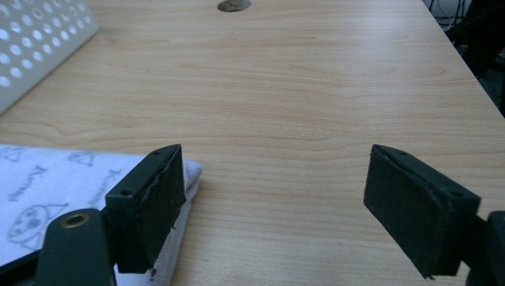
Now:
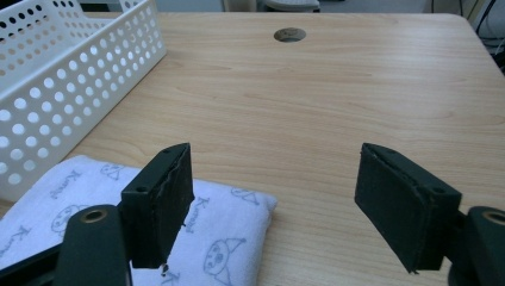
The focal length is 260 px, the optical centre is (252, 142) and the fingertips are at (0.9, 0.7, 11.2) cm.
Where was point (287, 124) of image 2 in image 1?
[225, 91]
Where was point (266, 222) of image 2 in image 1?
[190, 193]
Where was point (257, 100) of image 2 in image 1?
[195, 70]
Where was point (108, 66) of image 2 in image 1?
[16, 39]
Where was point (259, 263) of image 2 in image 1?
[181, 239]
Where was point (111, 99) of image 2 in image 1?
[27, 79]
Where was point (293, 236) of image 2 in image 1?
[223, 205]
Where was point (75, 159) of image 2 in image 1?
out of view
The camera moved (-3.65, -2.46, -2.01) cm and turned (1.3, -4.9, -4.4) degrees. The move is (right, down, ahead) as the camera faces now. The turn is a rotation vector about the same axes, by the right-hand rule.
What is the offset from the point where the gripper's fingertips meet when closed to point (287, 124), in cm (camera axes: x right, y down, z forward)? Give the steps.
In image 1: (225, 91)
Lens distortion: small
Without the rotation = (225, 91) rotated by (-1.3, 4.9, 4.4) degrees = (251, 96)
Disparity in x = 251 - 287 = -36 px
Pixels from centre = 251 - 252 = -1 px
Depth = (focal length * move right - pixels from centre * move ahead) / disparity = (260 * (-3.65) - (-1) * (-2.01)) / (-36) = (-949 - 2.01) / (-36) = -951.01 / (-36) = 26.4 cm
Right of the camera = (x - centre x) * depth / focal length = (287 - 252) * 26.4 / 260 = 3.6 cm
Down from the camera = (y - centre y) * depth / focal length = (124 - 142) * 26.4 / 260 = -1.8 cm
Offset = (right, down, depth) - fingertips = (3.6, -1.8, 26.4) - (0.9, 0.7, 11.2) = (2.7, -2.5, 15.2) cm
Between the fingers? no
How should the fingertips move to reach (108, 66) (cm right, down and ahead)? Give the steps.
In image 1: (16, 39)
Lens distortion: small
Without the rotation = (16, 39) rotated by (-1.3, 4.9, 4.4) degrees = (63, 37)
Disparity in x = 63 - 108 = -45 px
Pixels from centre = 63 - 252 = -189 px
Depth = (focal length * move right - pixels from centre * move ahead) / disparity = (260 * (-3.65) - (-189) * (-2.01)) / (-45) = (-949 - 379.89) / (-45) = -1328.89 / (-45) = 29.5 cm
Right of the camera = (x - centre x) * depth / focal length = (108 - 252) * 29.5 / 260 = -16.3 cm
Down from the camera = (y - centre y) * depth / focal length = (66 - 142) * 29.5 / 260 = -8.6 cm
Offset = (right, down, depth) - fingertips = (-16.3, -8.6, 29.5) - (0.9, 0.7, 11.2) = (-17.2, -9.3, 18.3) cm
Between the fingers? no
